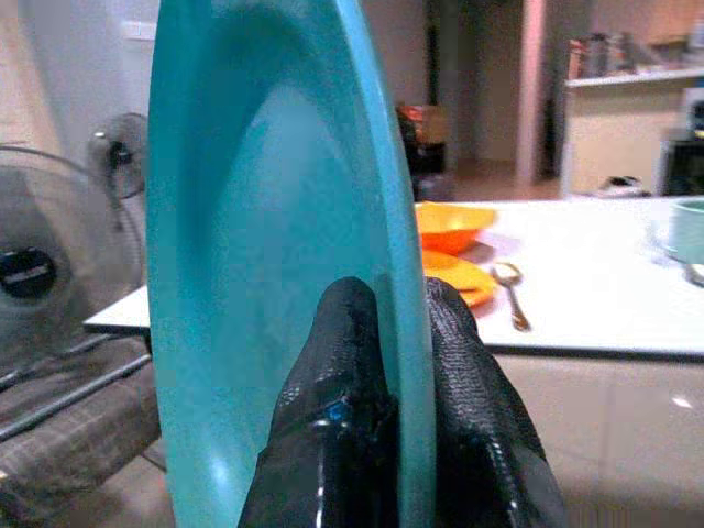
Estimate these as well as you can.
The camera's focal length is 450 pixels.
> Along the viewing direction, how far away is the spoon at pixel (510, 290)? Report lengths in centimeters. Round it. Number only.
56
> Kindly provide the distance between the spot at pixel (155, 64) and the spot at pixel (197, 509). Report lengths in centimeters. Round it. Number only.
17
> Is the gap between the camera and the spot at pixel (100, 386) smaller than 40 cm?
No
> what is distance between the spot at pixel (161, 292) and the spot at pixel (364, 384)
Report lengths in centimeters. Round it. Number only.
16
